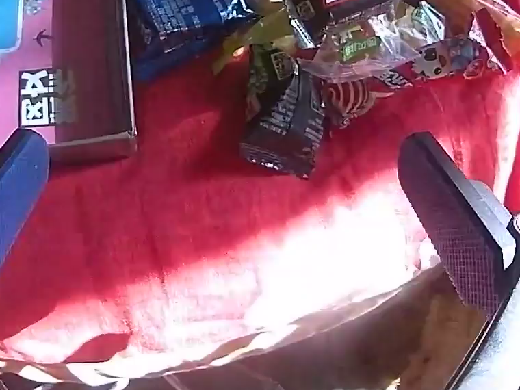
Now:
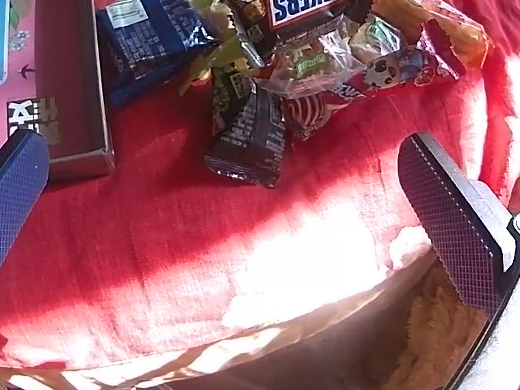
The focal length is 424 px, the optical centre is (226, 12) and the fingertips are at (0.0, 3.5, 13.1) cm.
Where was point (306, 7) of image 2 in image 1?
out of view
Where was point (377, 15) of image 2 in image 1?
out of view
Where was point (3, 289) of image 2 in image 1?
[8, 281]
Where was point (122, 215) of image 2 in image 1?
[144, 205]
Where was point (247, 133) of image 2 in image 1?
[287, 119]
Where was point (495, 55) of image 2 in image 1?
out of view
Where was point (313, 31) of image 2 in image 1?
[366, 12]
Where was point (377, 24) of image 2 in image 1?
[423, 9]
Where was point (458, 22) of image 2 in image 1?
[504, 13]
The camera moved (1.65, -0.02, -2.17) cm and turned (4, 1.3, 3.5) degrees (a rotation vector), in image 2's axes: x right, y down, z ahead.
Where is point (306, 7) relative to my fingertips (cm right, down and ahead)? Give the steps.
In image 1: out of view, so can't triangulate
Estimated depth ~ 20.6 cm
Right of the camera = (x - centre x) * depth / focal length = (306 - 226) * 20.6 / 424 = 3.9 cm
Down from the camera = (y - centre y) * depth / focal length = (7 - 12) * 20.6 / 424 = -0.2 cm
From the fingertips = (right, down, depth) - fingertips = (3.9, -0.2, 20.6) - (0.0, 3.5, 13.1) = (3.9, -3.7, 7.5) cm
Between the fingers? no
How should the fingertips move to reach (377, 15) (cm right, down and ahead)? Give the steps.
In image 1: out of view, so can't triangulate
Estimated depth ~ 27.4 cm
Right of the camera ~ 10.2 cm
Down from the camera ~ 0.2 cm
From the fingertips = (right, down, depth) - fingertips = (10.2, 0.2, 27.4) - (0.0, 3.5, 13.1) = (10.2, -3.3, 14.3) cm
Between the fingers? no
